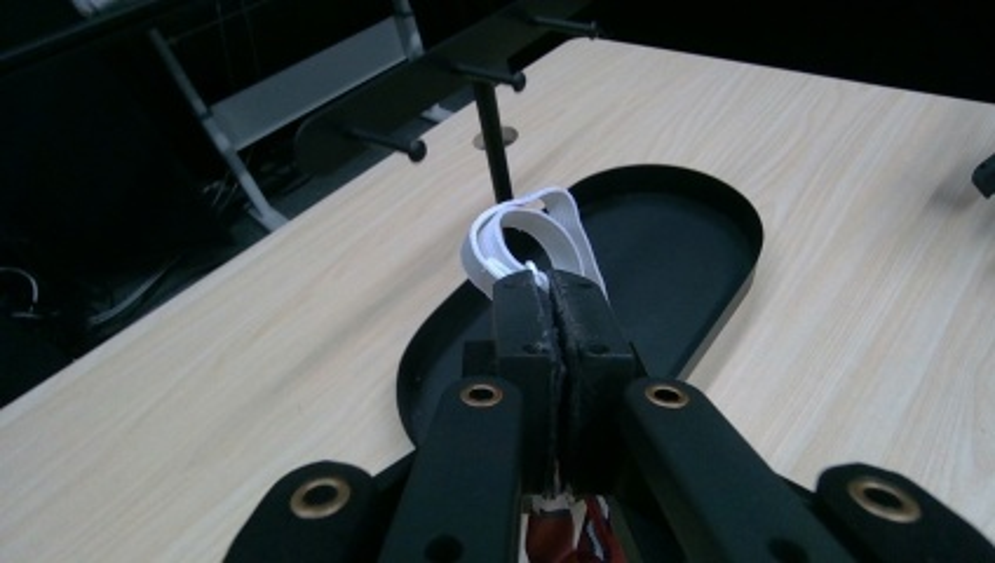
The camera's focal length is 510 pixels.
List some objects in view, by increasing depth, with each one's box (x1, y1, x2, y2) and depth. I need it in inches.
- black hook stand: [453, 63, 526, 202], 9.2 in
- black oval tray: [397, 164, 763, 443], 15.4 in

